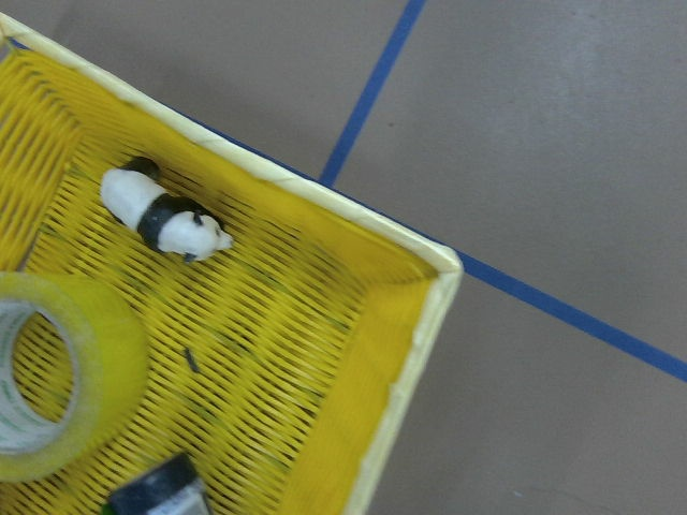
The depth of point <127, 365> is 28.6 cm.
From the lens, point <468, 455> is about 29.3 cm away.
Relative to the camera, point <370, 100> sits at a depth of 31.2 cm.
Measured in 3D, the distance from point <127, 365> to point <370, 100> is 21.7 cm.
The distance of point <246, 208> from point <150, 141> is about 6.8 cm.
